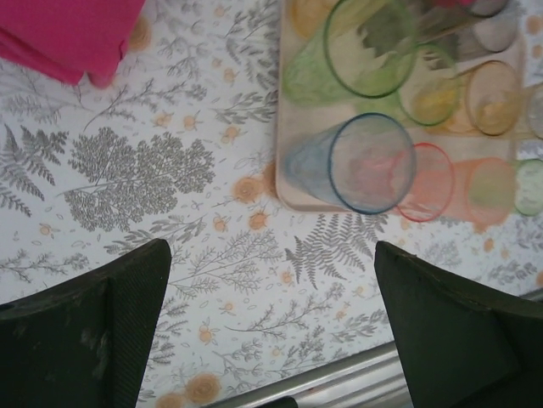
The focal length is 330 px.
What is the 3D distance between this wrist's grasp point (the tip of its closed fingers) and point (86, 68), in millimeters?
238

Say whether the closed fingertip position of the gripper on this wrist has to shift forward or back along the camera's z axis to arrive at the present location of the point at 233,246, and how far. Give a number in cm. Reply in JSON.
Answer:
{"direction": "forward", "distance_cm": 24.0}

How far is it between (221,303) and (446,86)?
354 mm

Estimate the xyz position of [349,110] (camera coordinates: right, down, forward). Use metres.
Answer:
(0.102, -0.117, 0.414)

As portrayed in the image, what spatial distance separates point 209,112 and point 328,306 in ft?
0.93

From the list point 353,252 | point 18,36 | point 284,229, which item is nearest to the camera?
point 18,36

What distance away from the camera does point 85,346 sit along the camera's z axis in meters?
0.08

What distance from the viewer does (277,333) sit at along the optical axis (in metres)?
0.42

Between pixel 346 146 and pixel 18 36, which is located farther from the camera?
pixel 346 146

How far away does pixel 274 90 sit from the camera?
386 millimetres

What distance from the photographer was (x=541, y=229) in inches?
21.36

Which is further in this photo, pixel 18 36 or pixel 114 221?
pixel 114 221

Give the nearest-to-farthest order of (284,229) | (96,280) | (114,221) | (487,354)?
(487,354) → (96,280) → (114,221) → (284,229)

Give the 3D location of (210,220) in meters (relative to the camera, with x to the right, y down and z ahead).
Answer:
(-0.065, 0.018, 0.379)

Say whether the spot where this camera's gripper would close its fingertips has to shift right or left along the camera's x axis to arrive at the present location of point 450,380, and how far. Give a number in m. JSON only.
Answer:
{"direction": "right", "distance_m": 0.046}

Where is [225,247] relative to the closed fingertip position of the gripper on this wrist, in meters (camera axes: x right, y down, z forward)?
(-0.051, 0.031, 0.237)

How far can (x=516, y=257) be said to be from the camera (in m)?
0.53

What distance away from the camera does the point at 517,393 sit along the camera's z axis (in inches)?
2.58

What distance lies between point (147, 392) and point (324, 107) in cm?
39.1

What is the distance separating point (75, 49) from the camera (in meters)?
0.27

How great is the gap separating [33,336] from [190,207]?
310mm

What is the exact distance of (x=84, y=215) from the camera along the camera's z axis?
33.9 centimetres

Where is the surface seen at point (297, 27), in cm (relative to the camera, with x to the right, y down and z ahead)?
(3.4, -20.4, 38.1)

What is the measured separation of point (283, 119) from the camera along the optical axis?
0.39 meters

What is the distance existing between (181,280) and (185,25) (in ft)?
0.91

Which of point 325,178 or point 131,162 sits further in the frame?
point 131,162

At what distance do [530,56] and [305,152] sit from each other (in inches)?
17.48
